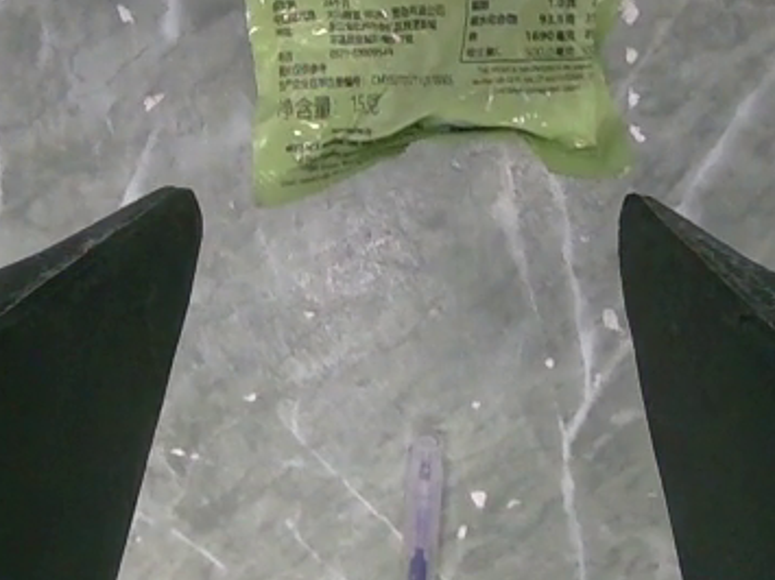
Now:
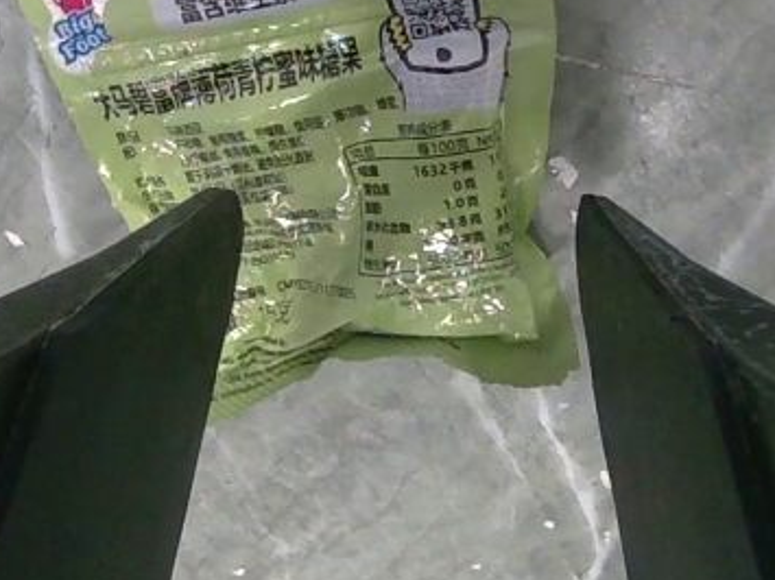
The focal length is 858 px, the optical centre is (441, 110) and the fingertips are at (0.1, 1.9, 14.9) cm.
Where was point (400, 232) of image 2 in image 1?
[506, 22]
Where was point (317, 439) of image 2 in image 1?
[360, 254]
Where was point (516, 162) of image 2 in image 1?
out of view
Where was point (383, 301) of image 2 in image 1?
[477, 88]
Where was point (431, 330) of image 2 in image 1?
[510, 123]
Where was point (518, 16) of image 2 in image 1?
out of view
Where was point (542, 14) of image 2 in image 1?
out of view
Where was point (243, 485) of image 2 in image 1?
[278, 299]
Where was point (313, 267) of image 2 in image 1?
[409, 63]
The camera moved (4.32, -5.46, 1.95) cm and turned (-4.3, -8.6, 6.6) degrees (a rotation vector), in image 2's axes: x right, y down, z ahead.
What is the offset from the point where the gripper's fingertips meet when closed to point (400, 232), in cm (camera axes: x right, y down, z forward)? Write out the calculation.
Same point in image 1: (506, 22)
Lens distortion: small
With the camera's turn undone = (506, 22) rotated by (4.3, 8.6, -6.6) degrees = (624, -61)
Shift in y = -61 - 232 = -293 px
Pixels from centre = -61 - 110 = -171 px
Depth = (focal length · move down - pixels from centre · move ahead) / shift = (858 · (-5.46) - (-171) · 1.95) / (-293) = (-4684.68 - (-333.45)) / (-293) = -4351.23 / (-293) = 14.9 cm
Right of the camera = (x - centre x) · depth / focal length = (400 - 441) · 14.9 / 858 = -0.7 cm
Down from the camera = (y - centre y) · depth / focal length = (232 - 110) · 14.9 / 858 = 2.1 cm
Offset = (right, down, depth) - fingertips = (-0.7, 2.1, 14.9) - (0.1, 1.9, 14.9) = (-0.8, 0.2, 0.0) cm
Is that point where the fingertips would close? yes
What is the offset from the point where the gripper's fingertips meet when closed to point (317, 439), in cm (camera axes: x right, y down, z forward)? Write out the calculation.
Same point in image 1: (360, 254)
Lens distortion: small
With the camera's turn undone = (360, 254) rotated by (4.3, 8.6, -6.6) degrees = (502, 189)
Shift in y = 189 - 439 = -250 px
Pixels from centre = 189 - 110 = 79 px
Depth = (focal length · move down - pixels from centre · move ahead) / shift = (858 · (-5.46) - 79 · 1.95) / (-250) = (-4684.68 - 154.05) / (-250) = -4838.73 / (-250) = 19.4 cm
Right of the camera = (x - centre x) · depth / focal length = (317 - 441) · 19.4 / 858 = -2.8 cm
Down from the camera = (y - centre y) · depth / focal length = (439 - 110) · 19.4 / 858 = 7.4 cm
Offset = (right, down, depth) - fingertips = (-2.8, 7.4, 19.4) - (0.1, 1.9, 14.9) = (-2.9, 5.5, 4.5) cm
Is that point where the fingertips would close? no
